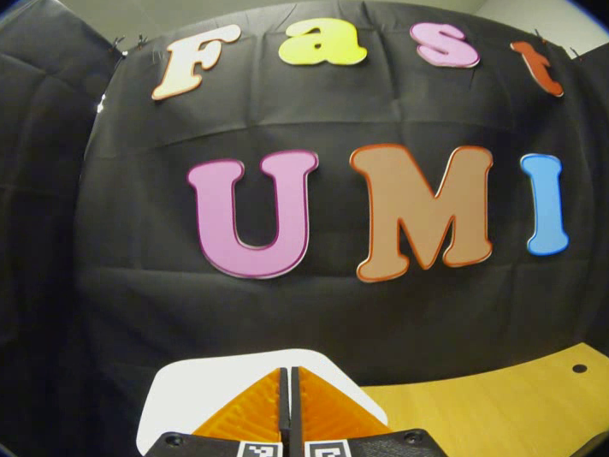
- The spot at (481,210) and the spot at (133,232): how much farther off is the second one (mm)? Number only.
= 110
- Tell me which of the spot at (482,79) and the spot at (88,104) sits nearer to the lens.
= spot at (482,79)
- Which lies at a shorter distance from the camera: the spot at (500,248) or the spot at (422,416)?
= spot at (422,416)
- What's the range from the camera to the spot at (469,204) (mm)? Number only.
= 489
- So how far is the spot at (500,248) from the spot at (133,232) (mm)? Number only.
= 890
